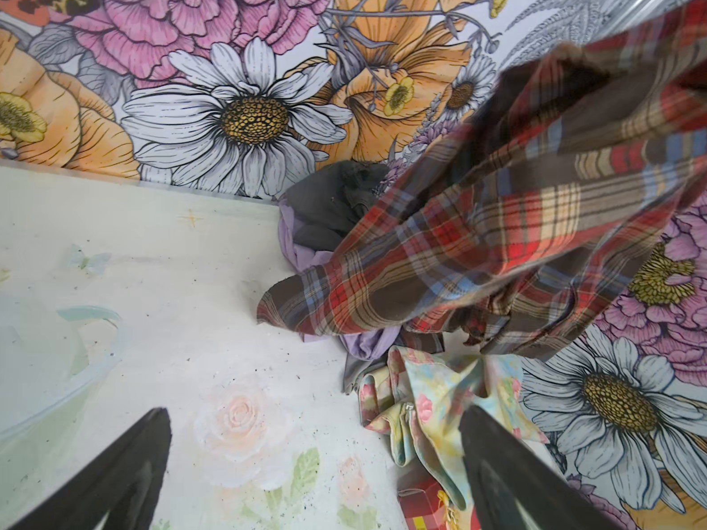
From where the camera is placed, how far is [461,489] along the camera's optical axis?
364 millimetres

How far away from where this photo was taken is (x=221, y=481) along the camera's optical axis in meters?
0.279

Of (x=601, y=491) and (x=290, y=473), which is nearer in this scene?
(x=290, y=473)

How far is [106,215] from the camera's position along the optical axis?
1.134 feet

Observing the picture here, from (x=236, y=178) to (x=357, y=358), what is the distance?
1.140 ft

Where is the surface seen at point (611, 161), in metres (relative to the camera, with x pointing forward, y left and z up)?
(0.172, -0.131, 0.050)

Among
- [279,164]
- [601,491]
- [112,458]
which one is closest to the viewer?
[112,458]

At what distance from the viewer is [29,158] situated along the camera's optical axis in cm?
33.7

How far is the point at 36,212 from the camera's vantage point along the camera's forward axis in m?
0.298

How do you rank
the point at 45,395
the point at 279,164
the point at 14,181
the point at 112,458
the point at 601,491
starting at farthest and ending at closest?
the point at 601,491 > the point at 279,164 > the point at 14,181 > the point at 45,395 > the point at 112,458

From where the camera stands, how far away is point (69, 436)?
228 millimetres

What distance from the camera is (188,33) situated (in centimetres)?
32.2

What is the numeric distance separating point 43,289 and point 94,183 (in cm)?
15.9

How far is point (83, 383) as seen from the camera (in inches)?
9.89

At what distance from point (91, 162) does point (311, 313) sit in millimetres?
378

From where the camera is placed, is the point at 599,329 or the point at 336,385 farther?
the point at 599,329

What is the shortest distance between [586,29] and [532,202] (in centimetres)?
66.2

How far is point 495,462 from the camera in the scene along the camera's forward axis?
0.088 metres

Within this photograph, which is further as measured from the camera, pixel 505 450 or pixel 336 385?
pixel 336 385

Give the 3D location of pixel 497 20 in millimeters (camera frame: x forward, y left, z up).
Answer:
(506, -229, 368)

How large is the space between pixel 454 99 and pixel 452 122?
0.055 metres

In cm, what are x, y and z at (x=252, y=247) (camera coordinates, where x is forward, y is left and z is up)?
(46.6, 16.4, 2.7)

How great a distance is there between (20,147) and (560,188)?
1.817ft
